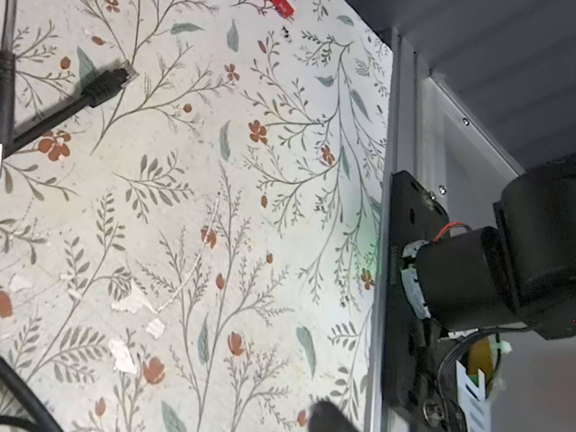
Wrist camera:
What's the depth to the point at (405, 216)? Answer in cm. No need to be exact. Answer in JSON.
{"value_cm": 46}
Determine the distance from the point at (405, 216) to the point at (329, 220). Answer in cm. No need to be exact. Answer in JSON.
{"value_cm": 10}
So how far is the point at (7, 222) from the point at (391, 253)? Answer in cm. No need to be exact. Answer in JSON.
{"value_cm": 31}
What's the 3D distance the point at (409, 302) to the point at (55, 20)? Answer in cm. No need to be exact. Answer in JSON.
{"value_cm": 31}
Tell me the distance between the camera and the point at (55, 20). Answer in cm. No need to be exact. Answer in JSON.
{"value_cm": 25}
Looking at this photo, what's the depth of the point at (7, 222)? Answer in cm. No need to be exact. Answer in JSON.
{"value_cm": 20}
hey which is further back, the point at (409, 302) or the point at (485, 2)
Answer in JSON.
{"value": "point at (485, 2)"}
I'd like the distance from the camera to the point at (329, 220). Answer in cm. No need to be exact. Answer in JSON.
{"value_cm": 39}
